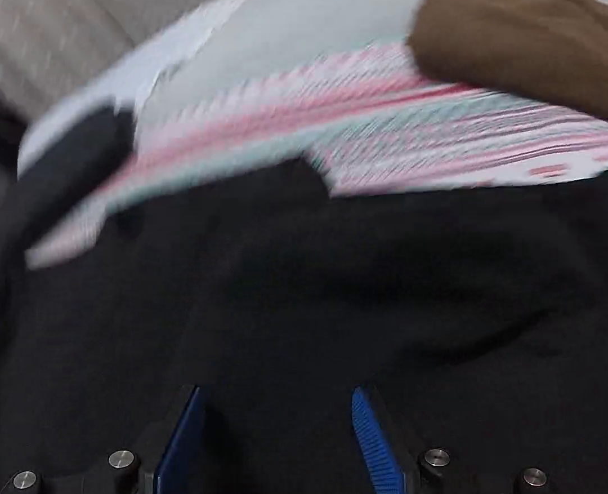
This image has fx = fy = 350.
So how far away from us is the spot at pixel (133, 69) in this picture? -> 0.814 m
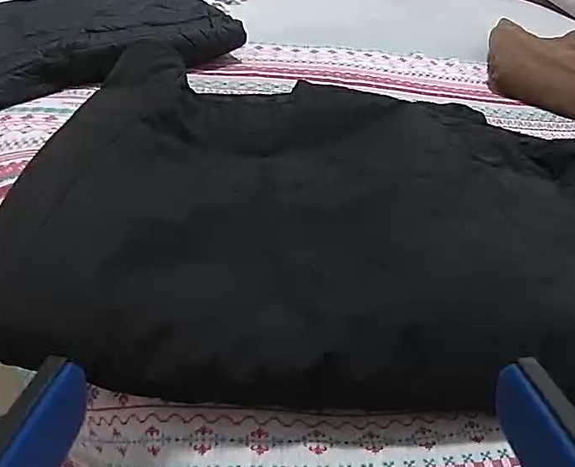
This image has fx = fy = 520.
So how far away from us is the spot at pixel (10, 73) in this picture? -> 0.505 m
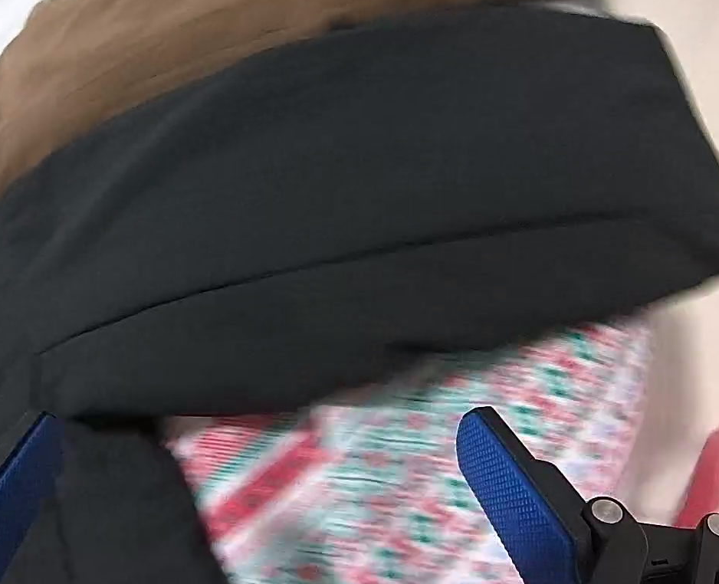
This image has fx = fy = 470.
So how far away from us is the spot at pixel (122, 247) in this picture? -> 0.178 m
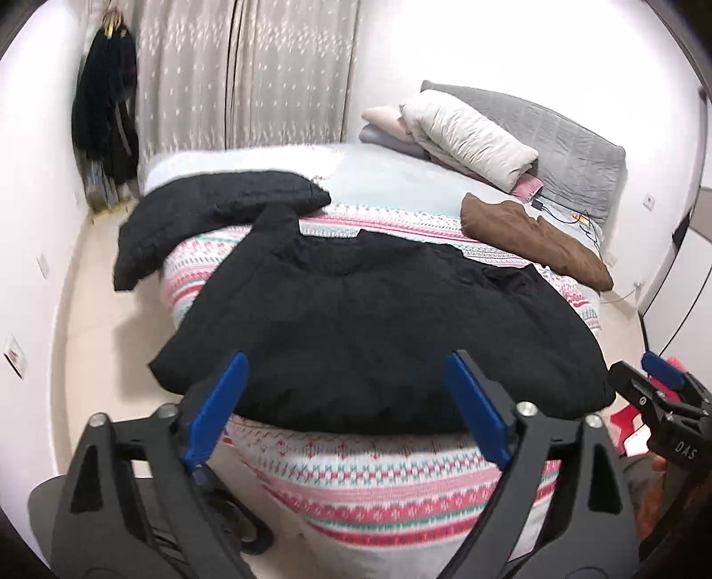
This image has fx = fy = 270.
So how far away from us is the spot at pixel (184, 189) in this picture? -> 0.533 m
